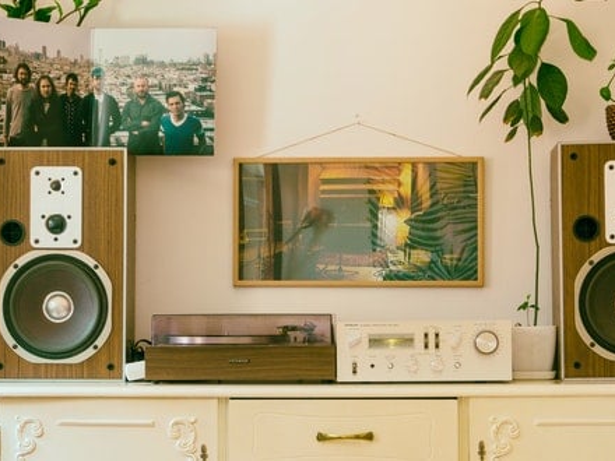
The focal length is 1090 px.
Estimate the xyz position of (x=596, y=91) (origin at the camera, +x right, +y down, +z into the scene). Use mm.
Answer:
(744, -359, 2836)

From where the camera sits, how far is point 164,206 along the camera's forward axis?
2841mm

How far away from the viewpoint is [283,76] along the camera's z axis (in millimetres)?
2861

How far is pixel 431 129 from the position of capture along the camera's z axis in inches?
112

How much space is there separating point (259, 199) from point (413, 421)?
76cm

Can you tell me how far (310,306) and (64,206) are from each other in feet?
2.34

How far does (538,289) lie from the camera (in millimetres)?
2816

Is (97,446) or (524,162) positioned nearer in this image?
(97,446)

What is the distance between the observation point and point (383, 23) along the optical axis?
286 centimetres

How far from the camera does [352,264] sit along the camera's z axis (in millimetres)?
2833

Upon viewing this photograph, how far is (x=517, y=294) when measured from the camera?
283cm

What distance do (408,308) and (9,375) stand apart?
102 centimetres

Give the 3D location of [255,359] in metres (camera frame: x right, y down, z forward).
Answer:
(-0.12, 0.29, 2.43)

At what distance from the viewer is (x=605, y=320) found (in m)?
2.52

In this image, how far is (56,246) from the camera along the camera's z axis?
2.48 meters

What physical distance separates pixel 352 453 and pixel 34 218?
897mm

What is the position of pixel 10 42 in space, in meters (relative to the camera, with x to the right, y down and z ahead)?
(-0.73, -0.46, 2.64)

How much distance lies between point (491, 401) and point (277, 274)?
2.28 feet

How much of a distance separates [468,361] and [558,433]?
25 cm

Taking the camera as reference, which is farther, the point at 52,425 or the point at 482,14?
the point at 482,14
